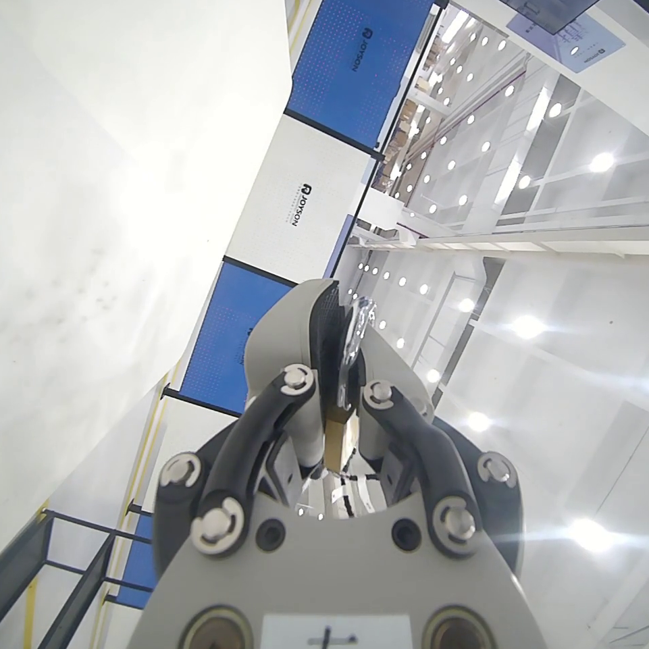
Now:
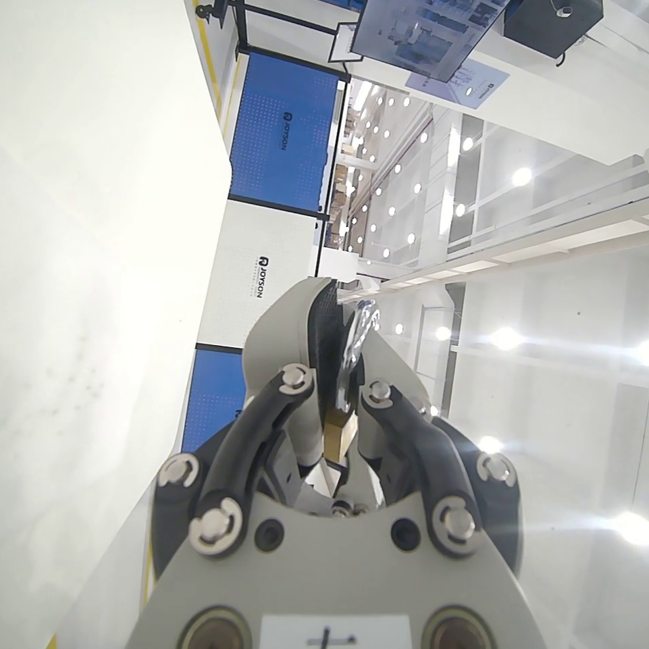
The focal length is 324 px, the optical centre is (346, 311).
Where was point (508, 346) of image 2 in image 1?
[527, 334]
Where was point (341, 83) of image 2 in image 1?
[435, 7]
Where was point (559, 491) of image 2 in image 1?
[530, 481]
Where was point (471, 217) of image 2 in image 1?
[533, 193]
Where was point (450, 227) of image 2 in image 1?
[508, 198]
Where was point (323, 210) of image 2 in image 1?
[380, 148]
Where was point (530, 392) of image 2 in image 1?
[534, 385]
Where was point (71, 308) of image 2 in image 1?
[87, 219]
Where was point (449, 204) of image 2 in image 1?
[514, 173]
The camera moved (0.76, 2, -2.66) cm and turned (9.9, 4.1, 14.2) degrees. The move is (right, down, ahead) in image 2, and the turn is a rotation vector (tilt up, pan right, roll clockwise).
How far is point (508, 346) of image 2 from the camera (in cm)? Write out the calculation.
In image 1: (527, 334)
Lens distortion: small
Corrected for the turn = (527, 334) rotated by (-9.9, -4.1, -14.2) degrees = (507, 347)
Parallax in x = 507 − 508 = -1 px, too small to triangulate
Depth ≈ 787.2 cm
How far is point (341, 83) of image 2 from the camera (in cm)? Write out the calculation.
In image 1: (435, 7)
Lens distortion: too large to triangulate
Depth ≈ 315.7 cm
